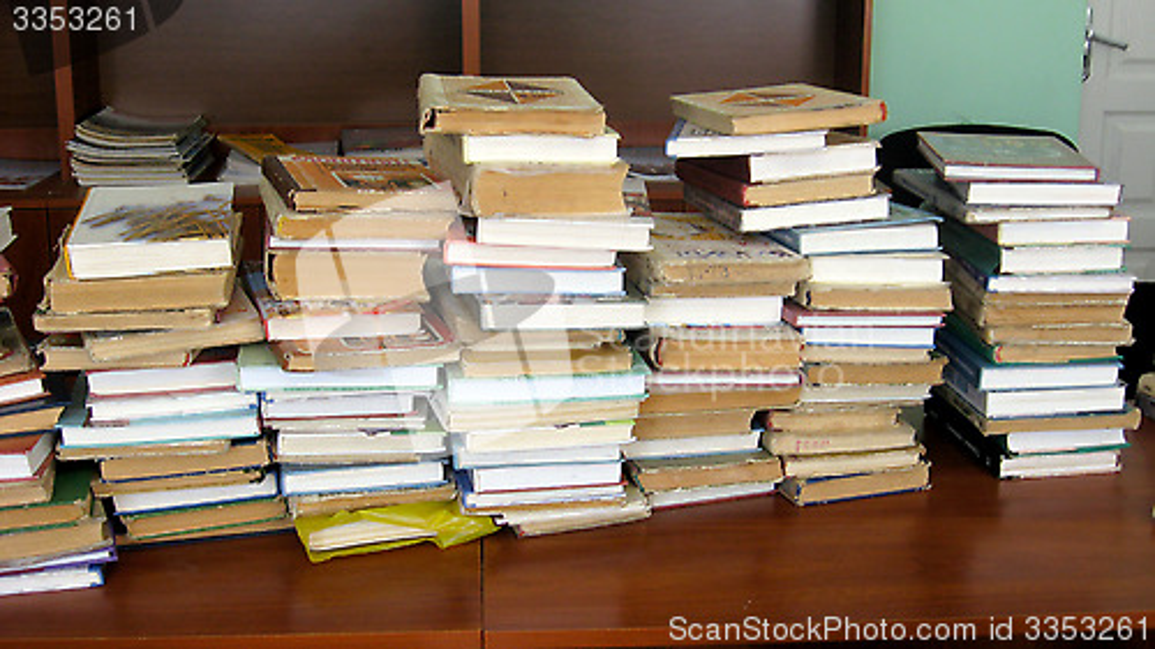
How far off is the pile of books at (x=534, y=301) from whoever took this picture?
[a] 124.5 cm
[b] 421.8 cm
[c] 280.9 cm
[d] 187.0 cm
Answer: [d]
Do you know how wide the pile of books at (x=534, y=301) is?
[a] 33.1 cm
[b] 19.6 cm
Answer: [b]
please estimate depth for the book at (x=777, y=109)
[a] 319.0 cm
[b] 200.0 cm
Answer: [b]
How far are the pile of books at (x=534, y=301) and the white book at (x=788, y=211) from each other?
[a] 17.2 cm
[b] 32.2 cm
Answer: [b]
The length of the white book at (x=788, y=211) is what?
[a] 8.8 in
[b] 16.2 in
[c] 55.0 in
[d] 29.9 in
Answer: [a]
